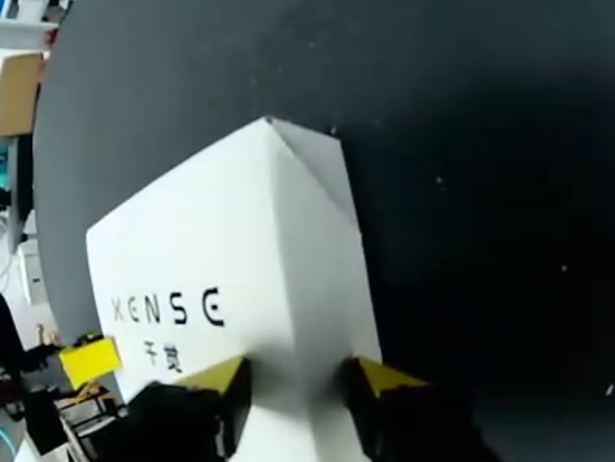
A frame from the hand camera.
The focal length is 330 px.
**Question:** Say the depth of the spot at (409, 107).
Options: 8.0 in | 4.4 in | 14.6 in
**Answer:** 4.4 in

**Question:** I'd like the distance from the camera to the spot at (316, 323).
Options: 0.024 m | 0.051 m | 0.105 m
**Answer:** 0.105 m

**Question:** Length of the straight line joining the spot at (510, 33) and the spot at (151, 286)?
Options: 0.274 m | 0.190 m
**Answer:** 0.190 m

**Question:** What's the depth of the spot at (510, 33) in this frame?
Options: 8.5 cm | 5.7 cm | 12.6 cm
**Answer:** 8.5 cm

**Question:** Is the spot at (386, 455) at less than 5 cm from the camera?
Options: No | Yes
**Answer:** No

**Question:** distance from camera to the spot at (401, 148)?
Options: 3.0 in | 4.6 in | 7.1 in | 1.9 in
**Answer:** 4.6 in

